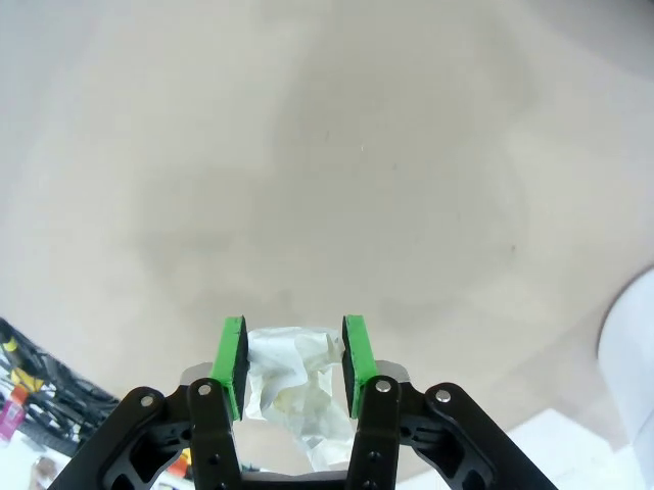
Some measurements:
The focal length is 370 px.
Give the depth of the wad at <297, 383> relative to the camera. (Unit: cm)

14.2 cm

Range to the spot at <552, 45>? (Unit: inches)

5.3 in

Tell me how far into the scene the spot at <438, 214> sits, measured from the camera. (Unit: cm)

19.4 cm

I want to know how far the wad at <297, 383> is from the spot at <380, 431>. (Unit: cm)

6.1 cm

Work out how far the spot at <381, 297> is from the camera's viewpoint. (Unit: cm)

23.1 cm

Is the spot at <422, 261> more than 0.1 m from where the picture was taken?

Yes

